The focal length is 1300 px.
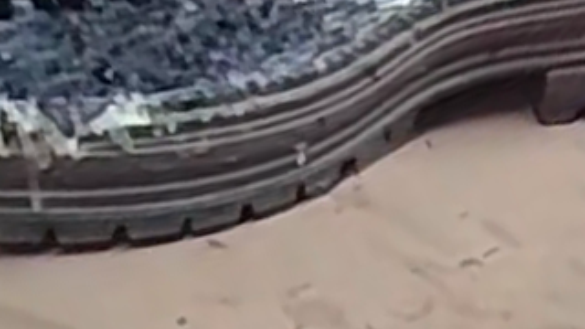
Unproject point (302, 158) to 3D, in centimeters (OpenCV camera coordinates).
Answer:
(0.2, -0.1, 28.9)

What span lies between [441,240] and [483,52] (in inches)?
2.20

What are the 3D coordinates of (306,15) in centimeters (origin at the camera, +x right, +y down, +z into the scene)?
(0.4, -3.8, 33.7)

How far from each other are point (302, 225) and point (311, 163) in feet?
0.046

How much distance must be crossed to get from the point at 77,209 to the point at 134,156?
1.6 cm

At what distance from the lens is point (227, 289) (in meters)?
0.269

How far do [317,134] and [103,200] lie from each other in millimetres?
50

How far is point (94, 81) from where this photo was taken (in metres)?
0.302

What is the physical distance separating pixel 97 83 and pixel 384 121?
0.067 metres

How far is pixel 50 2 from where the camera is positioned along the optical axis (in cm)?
33.3

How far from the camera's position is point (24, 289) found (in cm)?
26.3

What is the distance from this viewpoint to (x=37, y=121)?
26.0cm

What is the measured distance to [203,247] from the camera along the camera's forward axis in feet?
0.918

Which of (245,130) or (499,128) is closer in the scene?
(245,130)

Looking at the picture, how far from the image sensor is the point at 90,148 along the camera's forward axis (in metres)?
0.265

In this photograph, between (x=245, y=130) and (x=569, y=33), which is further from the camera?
(x=569, y=33)

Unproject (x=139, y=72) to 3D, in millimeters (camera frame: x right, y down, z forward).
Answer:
(-35, -21, 307)

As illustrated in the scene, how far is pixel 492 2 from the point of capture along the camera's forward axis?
317 millimetres

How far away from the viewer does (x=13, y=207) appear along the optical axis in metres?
0.264

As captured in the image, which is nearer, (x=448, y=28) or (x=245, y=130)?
(x=245, y=130)

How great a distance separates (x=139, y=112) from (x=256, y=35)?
0.064 metres
